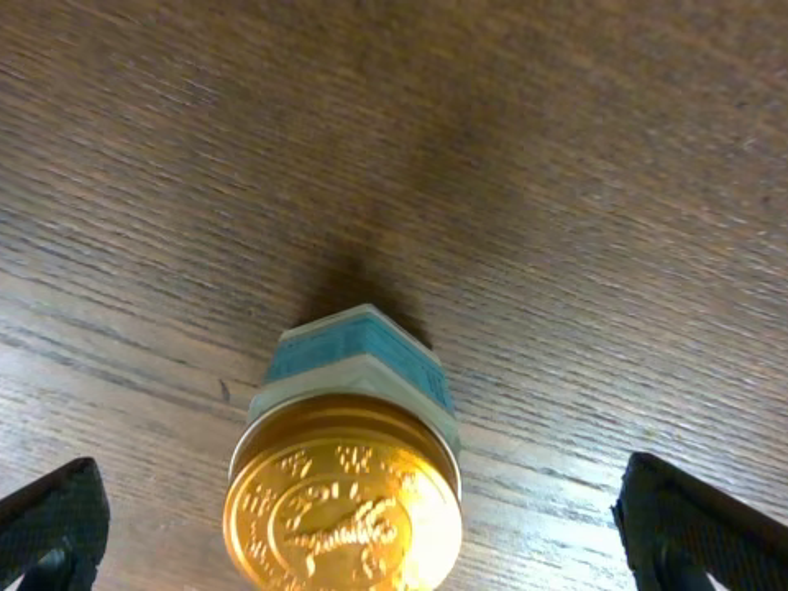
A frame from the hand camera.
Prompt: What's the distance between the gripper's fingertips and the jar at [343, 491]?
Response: approx. 0.013 m

